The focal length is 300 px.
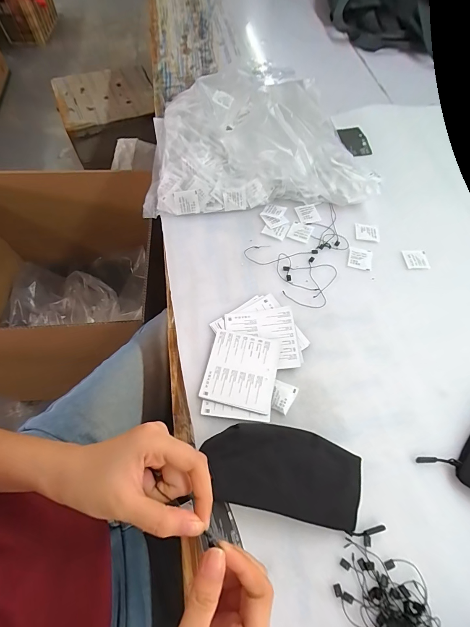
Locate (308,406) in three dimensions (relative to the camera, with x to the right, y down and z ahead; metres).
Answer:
(0.100, 0.127, 0.411)

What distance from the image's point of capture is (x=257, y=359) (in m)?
0.427

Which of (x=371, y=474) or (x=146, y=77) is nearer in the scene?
(x=371, y=474)

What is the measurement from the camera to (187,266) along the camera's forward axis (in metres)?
0.523

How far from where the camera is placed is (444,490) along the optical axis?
367 millimetres

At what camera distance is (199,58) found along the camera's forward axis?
0.950 meters

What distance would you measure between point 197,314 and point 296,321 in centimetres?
15.4

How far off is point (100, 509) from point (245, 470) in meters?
0.142

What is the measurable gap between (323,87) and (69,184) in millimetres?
768

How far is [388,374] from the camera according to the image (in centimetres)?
43.9

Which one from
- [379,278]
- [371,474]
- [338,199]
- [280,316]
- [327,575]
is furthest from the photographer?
[338,199]

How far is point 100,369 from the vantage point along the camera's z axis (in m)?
0.511

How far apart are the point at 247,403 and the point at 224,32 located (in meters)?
1.298

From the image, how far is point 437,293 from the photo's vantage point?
1.652 feet

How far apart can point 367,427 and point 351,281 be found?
0.770 ft

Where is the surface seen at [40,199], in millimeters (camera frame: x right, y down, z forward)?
(-622, -364, 964)

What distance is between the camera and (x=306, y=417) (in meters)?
0.404

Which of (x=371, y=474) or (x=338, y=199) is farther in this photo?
(x=338, y=199)

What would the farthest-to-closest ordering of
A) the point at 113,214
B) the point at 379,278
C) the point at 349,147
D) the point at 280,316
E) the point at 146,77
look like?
1. the point at 146,77
2. the point at 113,214
3. the point at 349,147
4. the point at 379,278
5. the point at 280,316

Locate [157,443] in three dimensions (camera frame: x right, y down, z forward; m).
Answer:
(-0.057, 0.096, 0.223)

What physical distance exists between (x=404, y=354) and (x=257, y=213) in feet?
1.169

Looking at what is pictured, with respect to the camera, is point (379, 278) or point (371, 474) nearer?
point (371, 474)

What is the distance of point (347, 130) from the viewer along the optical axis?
0.730 m
